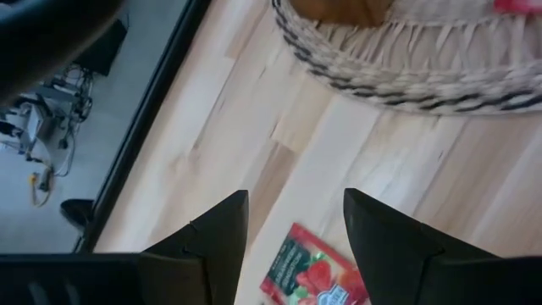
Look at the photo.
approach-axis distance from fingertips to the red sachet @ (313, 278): 7cm
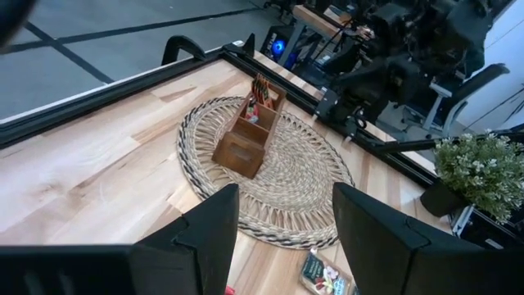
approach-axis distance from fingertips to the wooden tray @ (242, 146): 30cm
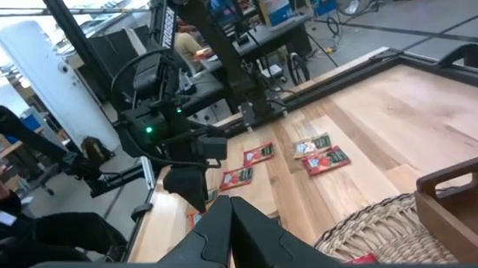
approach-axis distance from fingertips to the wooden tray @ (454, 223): 13cm
